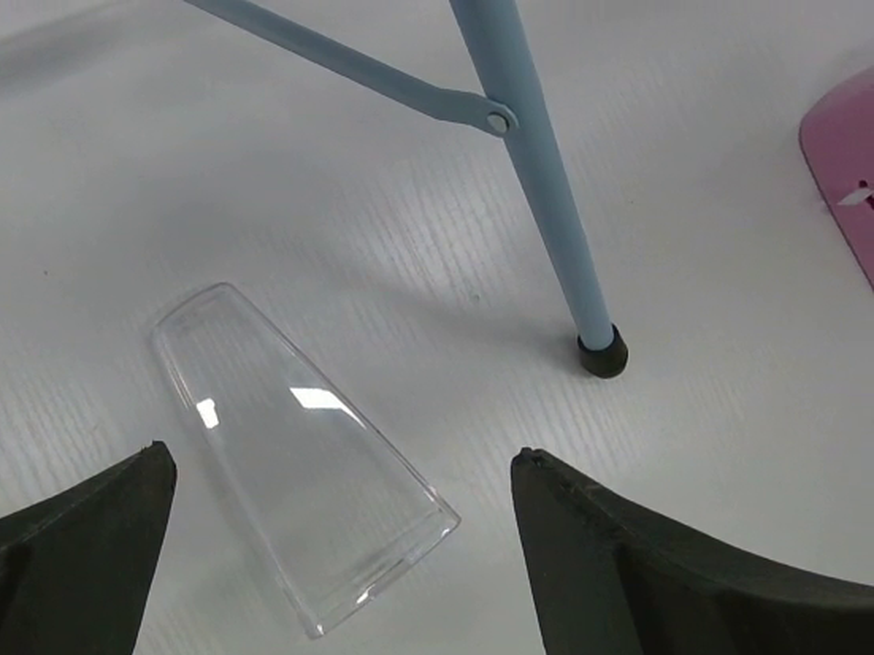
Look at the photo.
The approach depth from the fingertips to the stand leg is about 7.1 cm.
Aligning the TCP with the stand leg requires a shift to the right.
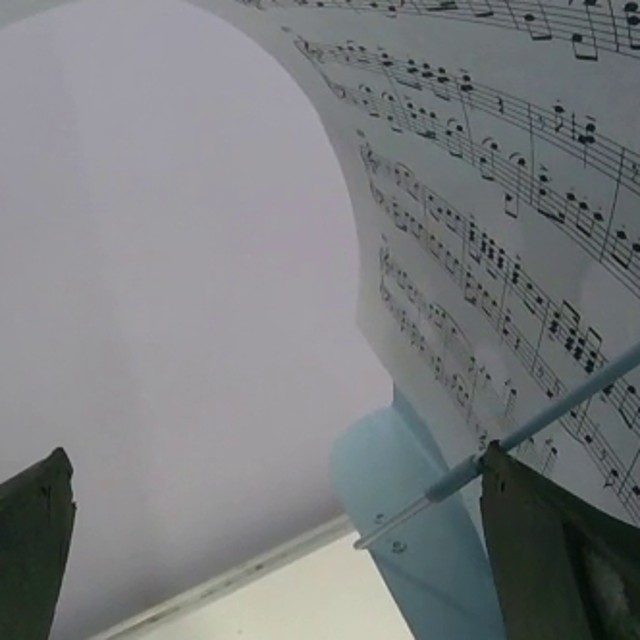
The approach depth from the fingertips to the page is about 4.3 cm.
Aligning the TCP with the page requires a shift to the right.
